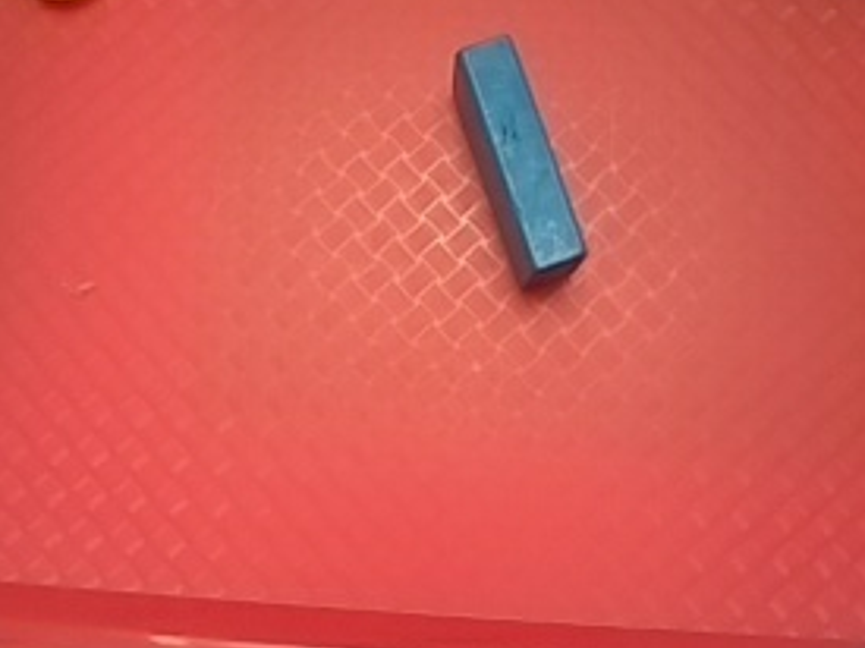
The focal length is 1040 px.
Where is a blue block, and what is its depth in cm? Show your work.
Location: (517, 158)
Edge pixels: (476, 46), (557, 278)
Size in the image = √((557 - 476)² + (278 - 46)²) = 246 px
Real size ≈ 6.7 cm
Distance = focal length × real size / size in the image = 1040 × 6.7 / 246 = 28.3 cm
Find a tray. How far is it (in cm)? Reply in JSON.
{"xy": [454, 586], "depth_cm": 29.7}
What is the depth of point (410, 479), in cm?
30.0
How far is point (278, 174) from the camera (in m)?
0.308
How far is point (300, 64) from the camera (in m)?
0.311
